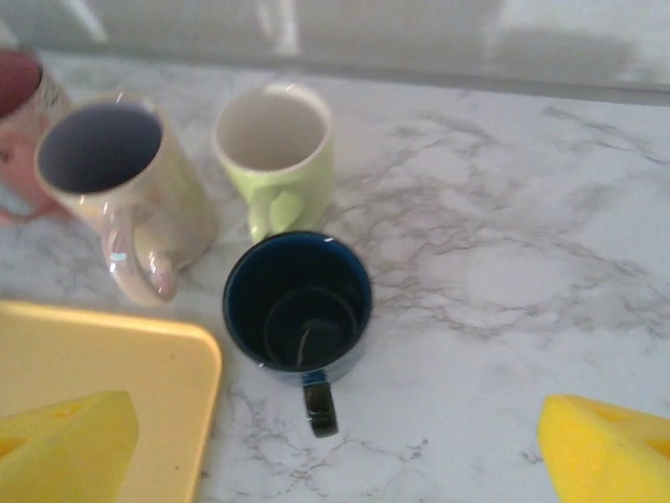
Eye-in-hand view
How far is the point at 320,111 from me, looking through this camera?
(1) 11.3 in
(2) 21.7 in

1

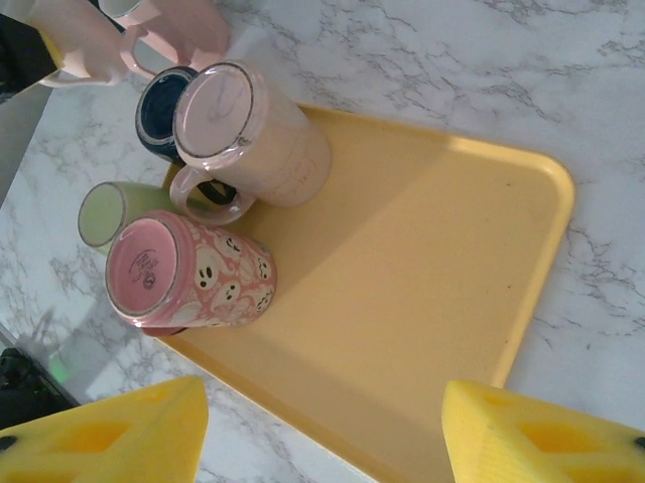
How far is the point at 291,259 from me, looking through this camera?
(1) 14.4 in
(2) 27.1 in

1

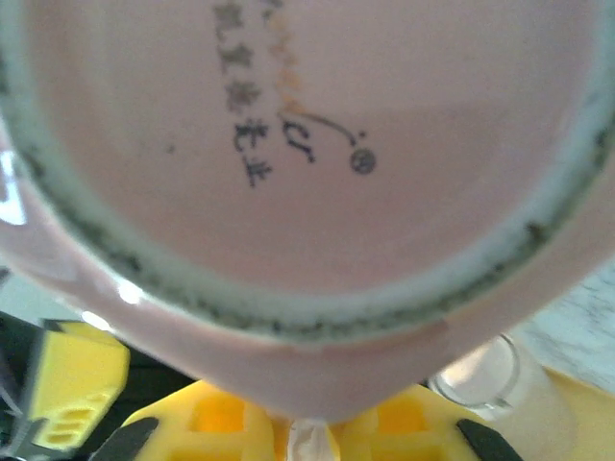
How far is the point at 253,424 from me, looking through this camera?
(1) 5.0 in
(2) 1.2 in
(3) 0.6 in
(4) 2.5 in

4

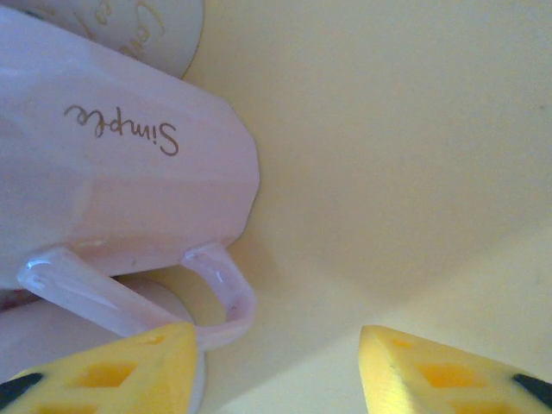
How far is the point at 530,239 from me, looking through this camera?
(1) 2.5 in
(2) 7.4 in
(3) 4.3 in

3

